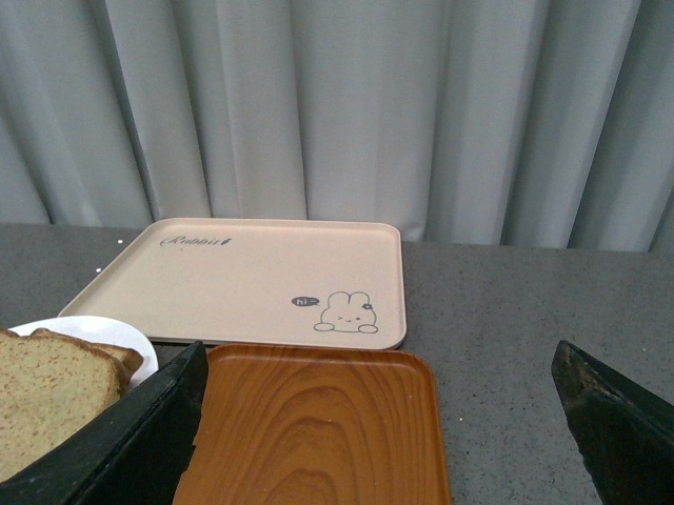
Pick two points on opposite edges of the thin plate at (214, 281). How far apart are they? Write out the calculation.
Physical size ≈ 38.4 cm
Edges: (97, 277), (402, 287)
Size in the image = sqrt((402 - 97)^2 + (287 - 277)^2) = 305 px
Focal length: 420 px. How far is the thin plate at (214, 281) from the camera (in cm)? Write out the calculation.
Distance = focal length * physical size / size in the image = 420 * 38.4 / 305 = 52.9 cm
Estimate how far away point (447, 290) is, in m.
0.511
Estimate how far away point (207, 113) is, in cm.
57.1
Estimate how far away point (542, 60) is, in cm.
51.6
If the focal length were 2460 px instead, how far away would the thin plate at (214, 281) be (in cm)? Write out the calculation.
Distance = focal length * physical size / size in the image = 2460 * 38.4 / 305 = 309.7 cm
